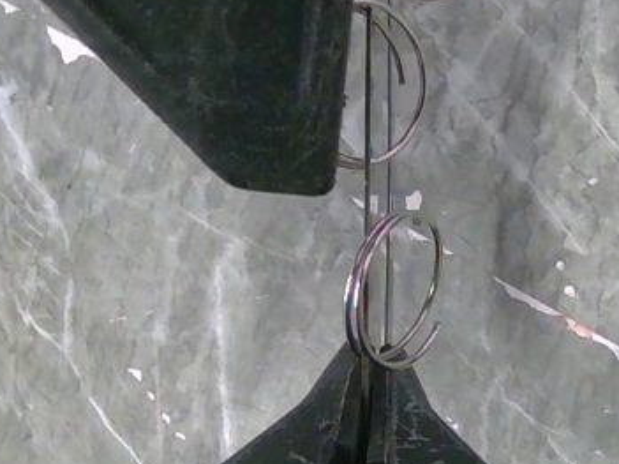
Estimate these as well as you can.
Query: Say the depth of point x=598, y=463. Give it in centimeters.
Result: Its depth is about 22.9 cm.
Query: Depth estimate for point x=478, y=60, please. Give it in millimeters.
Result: Looks like 256 mm.
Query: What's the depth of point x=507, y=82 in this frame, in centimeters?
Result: Roughly 25.1 cm.
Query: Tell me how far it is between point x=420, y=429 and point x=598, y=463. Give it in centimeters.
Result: Estimated: 16.1 cm.
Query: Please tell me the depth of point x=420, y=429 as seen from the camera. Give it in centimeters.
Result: The camera is 9.7 cm from point x=420, y=429.
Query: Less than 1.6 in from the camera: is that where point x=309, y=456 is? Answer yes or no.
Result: No.
